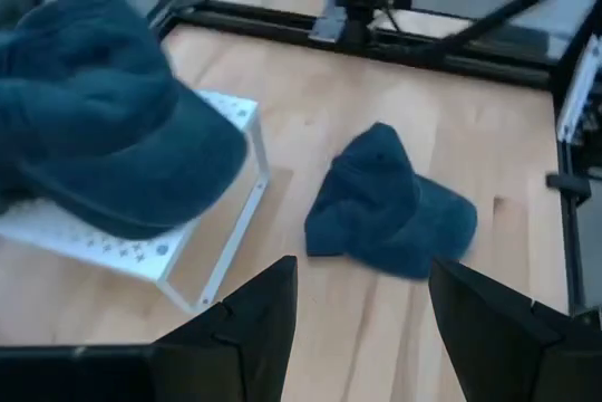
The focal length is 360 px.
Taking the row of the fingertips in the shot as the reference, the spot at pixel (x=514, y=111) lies above it.
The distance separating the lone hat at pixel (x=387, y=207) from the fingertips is 333mm.
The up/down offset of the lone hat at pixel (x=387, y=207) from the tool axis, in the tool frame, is 96mm down.
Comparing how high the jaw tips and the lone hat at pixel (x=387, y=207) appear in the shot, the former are lower.
